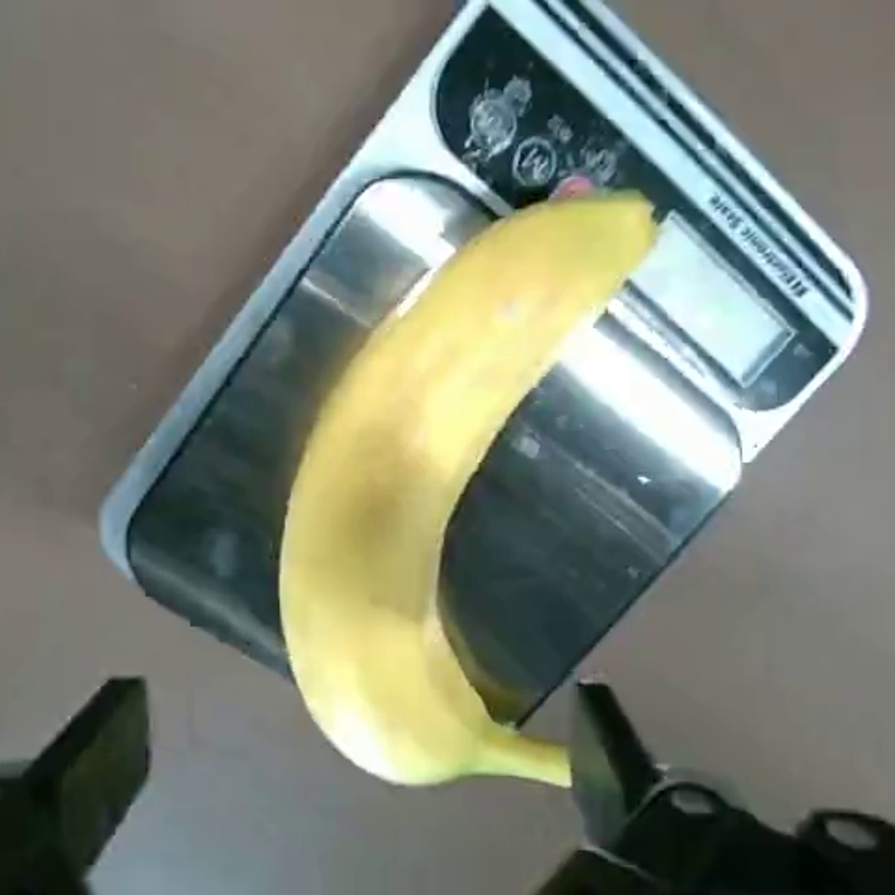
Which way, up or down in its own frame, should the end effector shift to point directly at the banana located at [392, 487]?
Up
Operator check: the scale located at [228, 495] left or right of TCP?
Left
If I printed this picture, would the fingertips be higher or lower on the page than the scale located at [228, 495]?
Lower
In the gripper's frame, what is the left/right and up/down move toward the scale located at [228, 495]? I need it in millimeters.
Left 44 millimeters, up 32 millimeters
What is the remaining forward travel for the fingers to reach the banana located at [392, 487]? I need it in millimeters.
26 millimeters
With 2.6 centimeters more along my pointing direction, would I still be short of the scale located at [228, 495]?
Yes
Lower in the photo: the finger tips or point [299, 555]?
The finger tips
